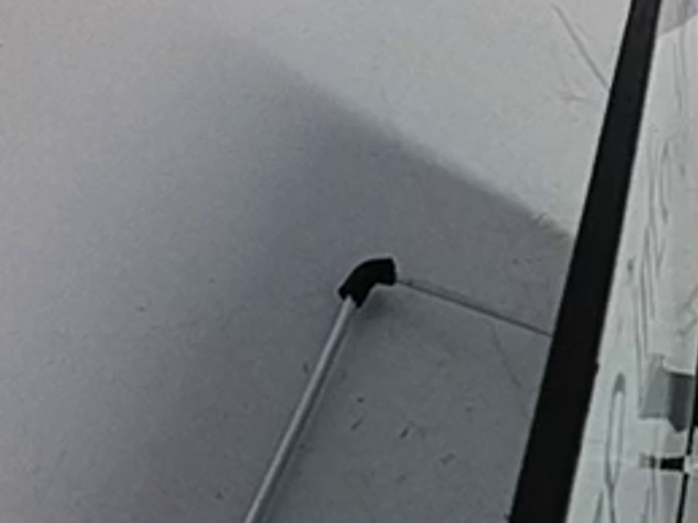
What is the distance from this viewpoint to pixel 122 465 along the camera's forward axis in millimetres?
306

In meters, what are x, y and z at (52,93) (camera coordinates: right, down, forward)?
(-0.139, -0.080, 0.415)

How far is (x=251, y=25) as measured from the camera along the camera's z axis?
475mm

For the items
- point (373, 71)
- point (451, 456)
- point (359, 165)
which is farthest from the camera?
point (373, 71)

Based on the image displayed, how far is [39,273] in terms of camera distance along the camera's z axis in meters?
0.35

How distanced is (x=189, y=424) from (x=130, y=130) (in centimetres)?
15.1

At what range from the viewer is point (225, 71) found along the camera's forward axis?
0.45 meters

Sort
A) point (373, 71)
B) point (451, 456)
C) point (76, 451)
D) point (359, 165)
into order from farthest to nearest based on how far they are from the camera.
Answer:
point (373, 71), point (359, 165), point (451, 456), point (76, 451)

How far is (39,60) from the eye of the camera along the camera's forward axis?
1.398ft

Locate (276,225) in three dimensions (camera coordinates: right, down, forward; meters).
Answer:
(-0.031, -0.015, 0.389)

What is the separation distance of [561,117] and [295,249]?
18.3cm

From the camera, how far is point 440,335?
1.215 ft

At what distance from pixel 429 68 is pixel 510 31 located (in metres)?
0.07

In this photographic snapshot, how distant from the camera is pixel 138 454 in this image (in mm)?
310

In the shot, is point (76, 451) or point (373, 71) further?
point (373, 71)

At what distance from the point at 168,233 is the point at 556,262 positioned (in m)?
0.17

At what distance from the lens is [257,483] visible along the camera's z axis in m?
0.31

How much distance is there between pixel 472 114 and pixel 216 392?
212 mm

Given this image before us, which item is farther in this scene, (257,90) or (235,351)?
(257,90)

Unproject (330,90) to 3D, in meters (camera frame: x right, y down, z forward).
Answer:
(-0.010, -0.085, 0.454)

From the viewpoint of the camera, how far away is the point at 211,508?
0.30 metres

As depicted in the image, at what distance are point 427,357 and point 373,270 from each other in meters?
0.04
